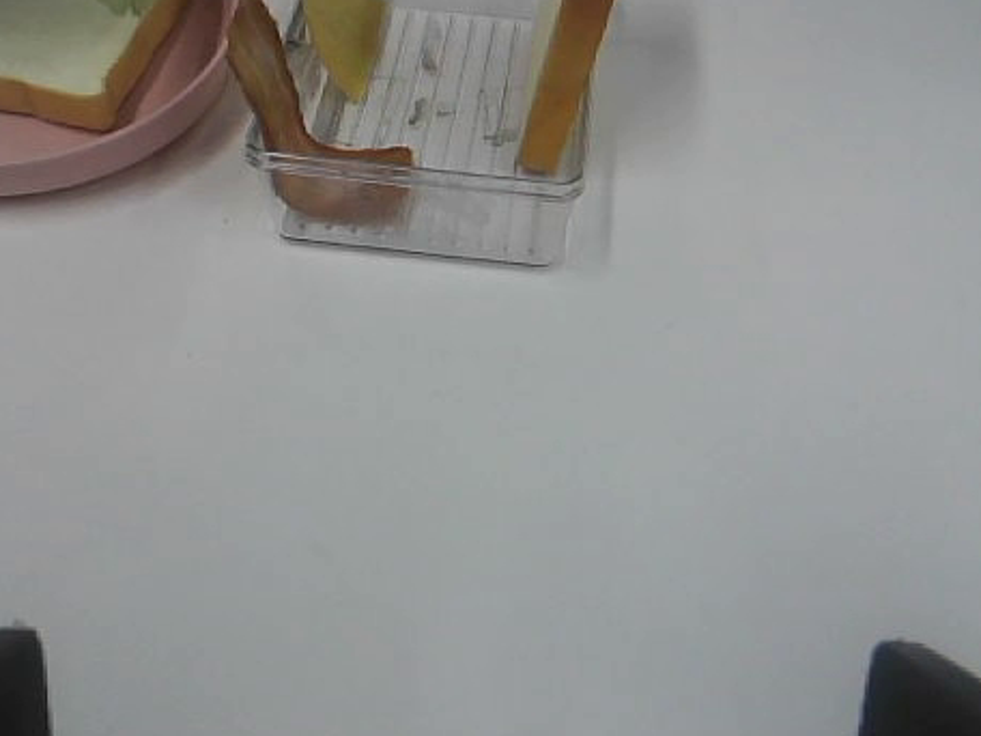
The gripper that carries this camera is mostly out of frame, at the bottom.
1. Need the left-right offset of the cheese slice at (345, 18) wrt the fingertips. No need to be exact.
left 5 cm
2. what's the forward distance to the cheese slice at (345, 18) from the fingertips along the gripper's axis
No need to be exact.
about 44 cm
